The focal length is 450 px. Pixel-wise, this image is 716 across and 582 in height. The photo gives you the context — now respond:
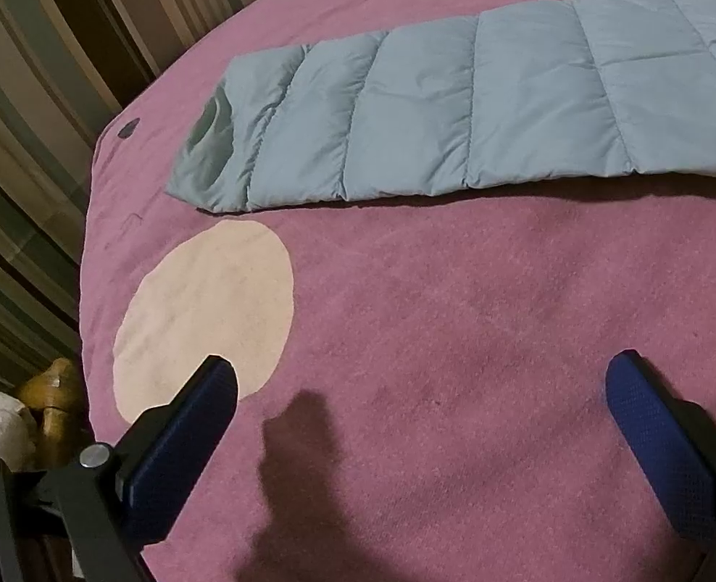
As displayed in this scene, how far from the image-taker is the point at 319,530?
10.4 cm

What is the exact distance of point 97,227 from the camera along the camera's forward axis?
281mm

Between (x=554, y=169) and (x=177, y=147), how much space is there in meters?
0.264

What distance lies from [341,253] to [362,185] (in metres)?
0.027

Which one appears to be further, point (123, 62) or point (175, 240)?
point (123, 62)

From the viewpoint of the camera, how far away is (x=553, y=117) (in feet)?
0.433

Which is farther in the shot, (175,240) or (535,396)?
(175,240)

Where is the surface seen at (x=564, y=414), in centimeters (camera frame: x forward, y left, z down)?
(9.6, -4.8, 3.1)

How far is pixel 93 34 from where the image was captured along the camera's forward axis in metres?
0.438

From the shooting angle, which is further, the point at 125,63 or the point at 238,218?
the point at 125,63

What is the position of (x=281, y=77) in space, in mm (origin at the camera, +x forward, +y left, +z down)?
(224, 45, -116)

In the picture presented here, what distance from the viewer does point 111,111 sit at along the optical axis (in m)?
0.519

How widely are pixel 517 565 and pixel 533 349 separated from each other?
0.181ft

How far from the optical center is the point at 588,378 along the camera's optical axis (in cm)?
9.7

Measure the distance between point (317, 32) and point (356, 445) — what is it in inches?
12.49

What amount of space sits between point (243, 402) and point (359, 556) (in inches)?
2.43

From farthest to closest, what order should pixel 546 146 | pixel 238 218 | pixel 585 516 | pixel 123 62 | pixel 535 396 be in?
pixel 123 62, pixel 238 218, pixel 546 146, pixel 535 396, pixel 585 516

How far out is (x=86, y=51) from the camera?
0.447 meters

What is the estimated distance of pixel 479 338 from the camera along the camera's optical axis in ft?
0.383

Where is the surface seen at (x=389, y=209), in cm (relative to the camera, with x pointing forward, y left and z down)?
(15.8, -1.1, -2.9)

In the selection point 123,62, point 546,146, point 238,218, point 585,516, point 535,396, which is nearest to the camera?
point 585,516

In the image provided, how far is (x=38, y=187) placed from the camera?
0.506 m

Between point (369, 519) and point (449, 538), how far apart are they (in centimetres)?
2.1
